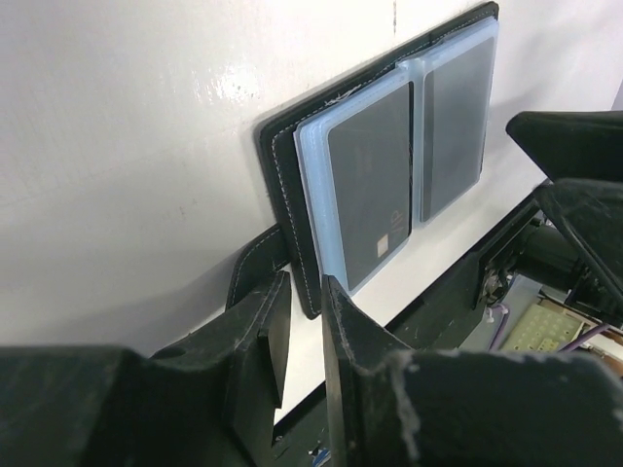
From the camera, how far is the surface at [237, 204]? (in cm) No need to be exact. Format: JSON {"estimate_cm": 13}
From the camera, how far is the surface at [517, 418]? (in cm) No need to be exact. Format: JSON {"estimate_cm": 3}
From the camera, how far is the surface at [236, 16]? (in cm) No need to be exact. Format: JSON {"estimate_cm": 11}
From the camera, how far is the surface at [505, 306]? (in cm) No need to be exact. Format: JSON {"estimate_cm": 50}
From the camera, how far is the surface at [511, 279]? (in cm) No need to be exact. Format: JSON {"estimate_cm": 48}
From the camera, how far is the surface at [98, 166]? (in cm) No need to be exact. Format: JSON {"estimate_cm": 10}
